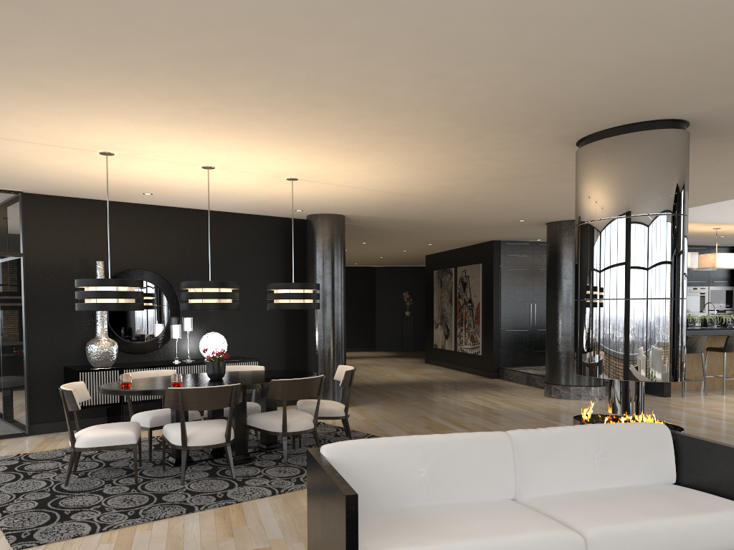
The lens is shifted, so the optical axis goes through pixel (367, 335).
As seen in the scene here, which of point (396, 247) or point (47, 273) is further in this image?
point (396, 247)

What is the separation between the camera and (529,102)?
4.02 m

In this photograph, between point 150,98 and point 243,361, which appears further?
point 243,361

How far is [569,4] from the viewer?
107 inches

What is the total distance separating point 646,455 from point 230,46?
9.85 feet

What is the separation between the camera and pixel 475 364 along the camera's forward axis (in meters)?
13.3

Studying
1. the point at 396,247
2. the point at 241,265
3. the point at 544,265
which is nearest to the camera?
the point at 241,265

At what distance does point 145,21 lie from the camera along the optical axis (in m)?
2.86

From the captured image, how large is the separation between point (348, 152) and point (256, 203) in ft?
9.29

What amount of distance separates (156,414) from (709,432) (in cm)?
596

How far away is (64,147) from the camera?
5114 mm

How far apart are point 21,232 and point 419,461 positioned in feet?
19.7

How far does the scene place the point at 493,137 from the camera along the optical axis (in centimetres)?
485

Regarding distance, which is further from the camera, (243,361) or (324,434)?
(243,361)

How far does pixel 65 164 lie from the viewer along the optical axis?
18.7 feet

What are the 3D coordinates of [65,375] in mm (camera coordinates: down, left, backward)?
(463, 3482, -7309)

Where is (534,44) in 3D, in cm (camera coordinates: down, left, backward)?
(-144, -83, -313)

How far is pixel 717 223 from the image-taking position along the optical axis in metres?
10.1

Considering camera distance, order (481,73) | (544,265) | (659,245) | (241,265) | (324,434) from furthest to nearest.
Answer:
(544,265), (241,265), (324,434), (659,245), (481,73)

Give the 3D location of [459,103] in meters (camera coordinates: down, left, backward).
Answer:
(-1.48, -0.59, -4.04)

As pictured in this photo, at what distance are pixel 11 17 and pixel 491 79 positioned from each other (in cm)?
243

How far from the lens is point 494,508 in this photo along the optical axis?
2.94 meters

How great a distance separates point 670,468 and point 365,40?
2720 millimetres
